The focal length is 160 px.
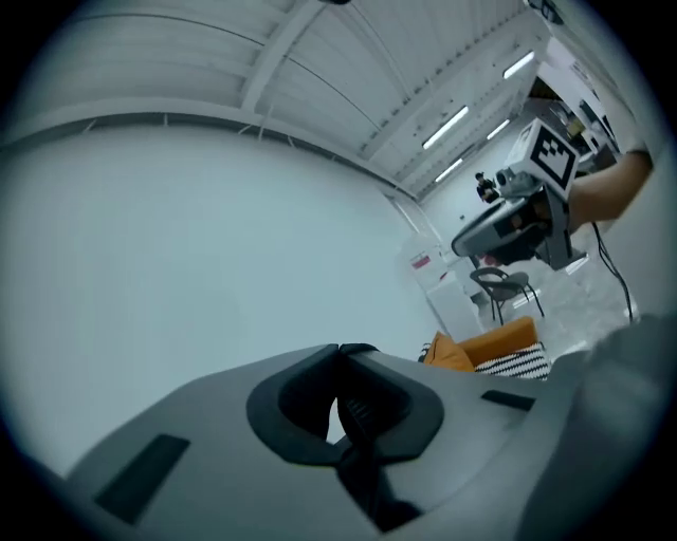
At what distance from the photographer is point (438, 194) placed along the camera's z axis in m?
5.61

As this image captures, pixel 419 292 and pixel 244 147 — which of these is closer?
pixel 244 147

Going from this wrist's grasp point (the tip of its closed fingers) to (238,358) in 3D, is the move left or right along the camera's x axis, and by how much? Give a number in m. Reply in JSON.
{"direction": "left", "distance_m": 0.313}

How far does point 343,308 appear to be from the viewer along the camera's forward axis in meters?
0.79

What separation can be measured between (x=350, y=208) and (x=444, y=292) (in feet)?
3.87

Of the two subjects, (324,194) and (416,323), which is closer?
(416,323)

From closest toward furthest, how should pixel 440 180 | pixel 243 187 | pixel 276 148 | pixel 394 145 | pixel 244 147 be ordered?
pixel 243 187 < pixel 244 147 < pixel 276 148 < pixel 394 145 < pixel 440 180

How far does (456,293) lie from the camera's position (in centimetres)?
124.4

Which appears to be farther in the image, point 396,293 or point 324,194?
point 324,194

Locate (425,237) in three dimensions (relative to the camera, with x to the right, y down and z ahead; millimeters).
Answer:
(836, -306, 1404)

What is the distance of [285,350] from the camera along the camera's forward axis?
517mm

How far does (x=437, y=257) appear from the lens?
53.48 inches

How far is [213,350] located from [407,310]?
1.20 metres

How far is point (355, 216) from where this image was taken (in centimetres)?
147.1

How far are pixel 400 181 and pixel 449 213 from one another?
314.6 cm

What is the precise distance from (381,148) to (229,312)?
297.4 cm

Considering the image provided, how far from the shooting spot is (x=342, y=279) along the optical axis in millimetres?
893

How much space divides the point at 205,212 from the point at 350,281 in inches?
32.08

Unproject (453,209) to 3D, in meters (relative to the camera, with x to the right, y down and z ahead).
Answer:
(4.609, -2.387, 5.412)

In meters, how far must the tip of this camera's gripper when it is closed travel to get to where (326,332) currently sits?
0.59

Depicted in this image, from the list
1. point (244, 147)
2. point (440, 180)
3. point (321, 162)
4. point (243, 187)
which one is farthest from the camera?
point (440, 180)

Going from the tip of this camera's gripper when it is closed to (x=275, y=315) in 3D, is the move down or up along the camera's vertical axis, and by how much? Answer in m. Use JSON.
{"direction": "down", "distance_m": 0.118}

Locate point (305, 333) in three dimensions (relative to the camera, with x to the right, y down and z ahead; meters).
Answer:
(-0.126, 0.251, 0.599)

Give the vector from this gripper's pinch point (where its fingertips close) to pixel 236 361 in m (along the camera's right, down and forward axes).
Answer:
(-0.317, 0.230, 0.296)

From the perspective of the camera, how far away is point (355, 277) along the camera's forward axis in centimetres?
97.8

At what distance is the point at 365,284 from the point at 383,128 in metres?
2.67

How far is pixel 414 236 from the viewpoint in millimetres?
1441
